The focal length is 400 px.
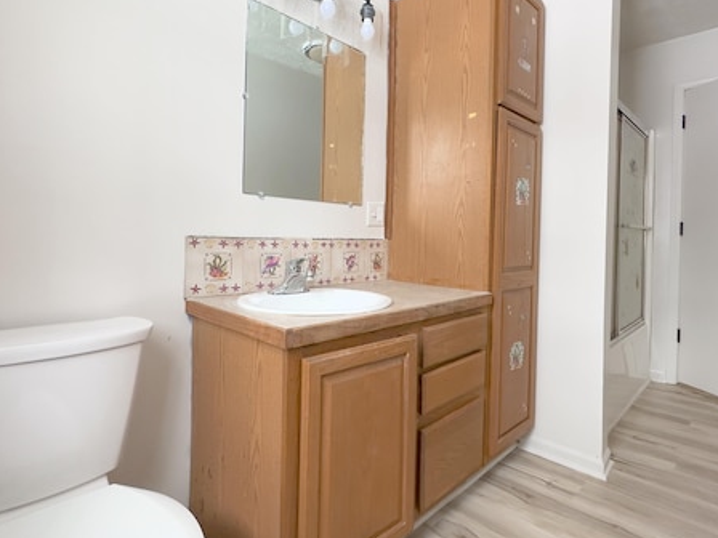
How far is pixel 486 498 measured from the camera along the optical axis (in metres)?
1.54

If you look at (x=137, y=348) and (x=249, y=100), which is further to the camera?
(x=249, y=100)

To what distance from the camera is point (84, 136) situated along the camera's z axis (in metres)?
1.01

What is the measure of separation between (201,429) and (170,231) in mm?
579

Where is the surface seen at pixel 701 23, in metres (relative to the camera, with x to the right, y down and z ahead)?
(2.24, -1.61, 2.36)

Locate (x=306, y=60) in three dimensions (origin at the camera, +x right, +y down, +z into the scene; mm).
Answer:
(-189, -784, 1428)

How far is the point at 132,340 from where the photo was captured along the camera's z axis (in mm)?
925

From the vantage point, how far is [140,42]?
1.07m

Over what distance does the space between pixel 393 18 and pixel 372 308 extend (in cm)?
139

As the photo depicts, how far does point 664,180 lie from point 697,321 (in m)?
0.98

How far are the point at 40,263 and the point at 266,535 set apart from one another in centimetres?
83

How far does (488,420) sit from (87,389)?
126cm

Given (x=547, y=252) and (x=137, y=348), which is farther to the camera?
(x=547, y=252)

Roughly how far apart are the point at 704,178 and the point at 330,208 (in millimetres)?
2564

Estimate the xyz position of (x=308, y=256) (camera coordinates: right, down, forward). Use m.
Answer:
(-0.18, -0.05, 1.50)

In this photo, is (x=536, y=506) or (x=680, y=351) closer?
(x=536, y=506)

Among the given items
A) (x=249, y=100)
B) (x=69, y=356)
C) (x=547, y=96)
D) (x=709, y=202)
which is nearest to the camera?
(x=69, y=356)

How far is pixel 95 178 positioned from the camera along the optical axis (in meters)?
1.04

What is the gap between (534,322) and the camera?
176cm

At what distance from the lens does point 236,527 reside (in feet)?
3.50

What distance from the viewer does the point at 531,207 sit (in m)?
1.67

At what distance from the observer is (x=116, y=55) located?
41.0 inches

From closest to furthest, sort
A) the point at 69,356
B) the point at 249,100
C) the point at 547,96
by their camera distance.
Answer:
the point at 69,356
the point at 249,100
the point at 547,96
